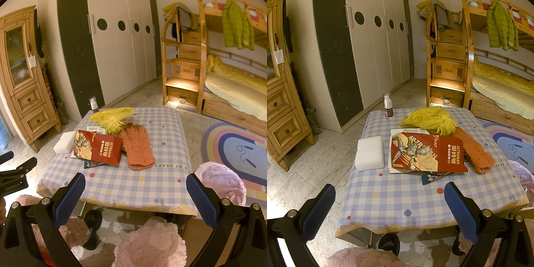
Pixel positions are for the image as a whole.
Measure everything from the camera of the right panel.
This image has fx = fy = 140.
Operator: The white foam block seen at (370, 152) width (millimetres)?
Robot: 71
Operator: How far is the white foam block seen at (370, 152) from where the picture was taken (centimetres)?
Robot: 33.9
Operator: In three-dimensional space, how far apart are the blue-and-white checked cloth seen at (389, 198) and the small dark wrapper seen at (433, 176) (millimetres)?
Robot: 105
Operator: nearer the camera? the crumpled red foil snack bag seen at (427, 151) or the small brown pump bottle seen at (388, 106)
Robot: crumpled red foil snack bag
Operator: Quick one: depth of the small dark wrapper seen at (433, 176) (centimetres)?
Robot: 28.1
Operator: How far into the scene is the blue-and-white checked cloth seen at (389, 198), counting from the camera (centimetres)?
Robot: 27.0
